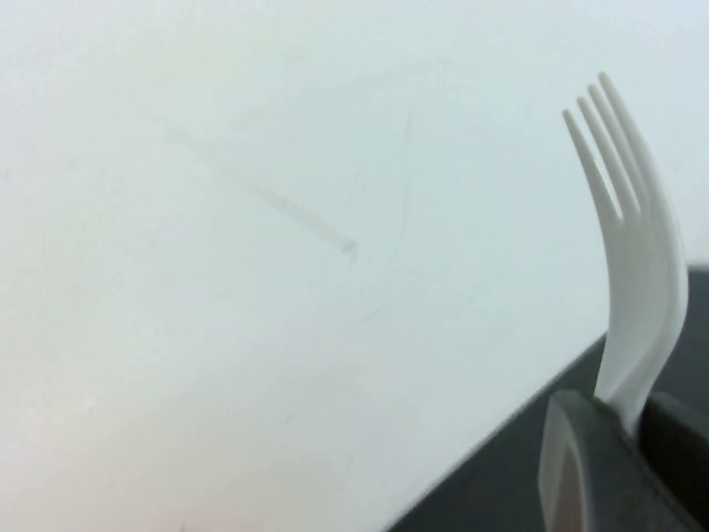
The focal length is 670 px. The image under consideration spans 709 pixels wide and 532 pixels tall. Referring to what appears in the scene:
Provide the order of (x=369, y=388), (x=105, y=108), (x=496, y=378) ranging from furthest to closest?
(x=496, y=378) → (x=369, y=388) → (x=105, y=108)

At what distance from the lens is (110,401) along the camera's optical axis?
255 mm

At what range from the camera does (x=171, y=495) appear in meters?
0.296

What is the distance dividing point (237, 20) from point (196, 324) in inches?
4.58

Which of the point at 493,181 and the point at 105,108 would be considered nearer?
the point at 105,108

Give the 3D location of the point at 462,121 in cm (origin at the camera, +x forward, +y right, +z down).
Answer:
(34.1, 5.7, -7.8)

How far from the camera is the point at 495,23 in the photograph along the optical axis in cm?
32.6

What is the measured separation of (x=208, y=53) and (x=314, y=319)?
0.450 feet

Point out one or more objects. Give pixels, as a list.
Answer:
- pale fork (634, 255)

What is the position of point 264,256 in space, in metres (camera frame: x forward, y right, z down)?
(0.281, -0.036, -0.008)

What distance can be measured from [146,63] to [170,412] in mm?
140

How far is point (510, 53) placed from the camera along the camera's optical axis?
344 millimetres

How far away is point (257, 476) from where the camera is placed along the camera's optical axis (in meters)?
0.334

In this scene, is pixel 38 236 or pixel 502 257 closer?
pixel 38 236

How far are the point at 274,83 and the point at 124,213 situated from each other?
74 mm

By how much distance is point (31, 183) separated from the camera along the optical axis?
0.204m

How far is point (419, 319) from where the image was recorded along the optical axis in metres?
0.390

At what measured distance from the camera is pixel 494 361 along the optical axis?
1.591ft
